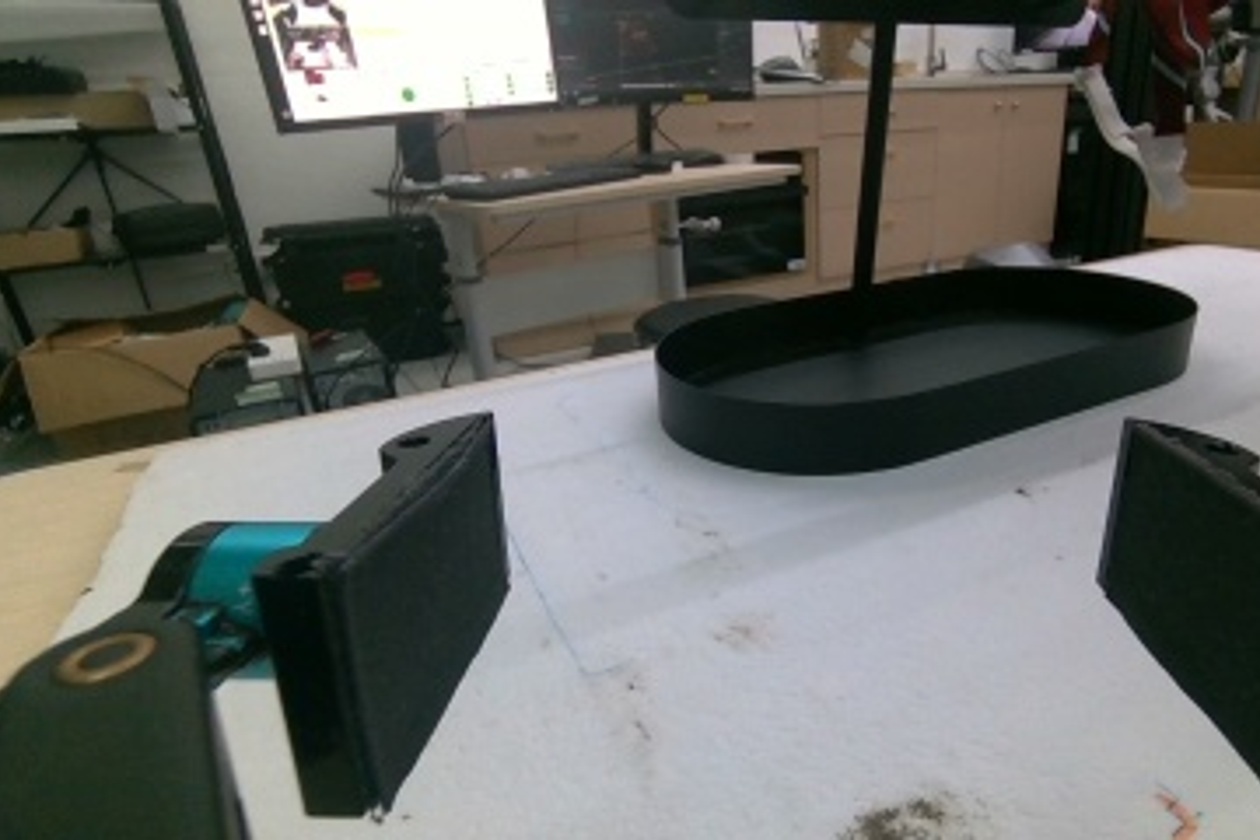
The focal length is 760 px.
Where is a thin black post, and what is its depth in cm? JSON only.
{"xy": [869, 152], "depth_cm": 41.6}
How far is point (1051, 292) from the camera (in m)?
0.496
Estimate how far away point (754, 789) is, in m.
0.167
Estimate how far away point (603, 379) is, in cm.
45.8
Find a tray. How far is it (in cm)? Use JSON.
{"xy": [859, 379], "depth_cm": 42.3}
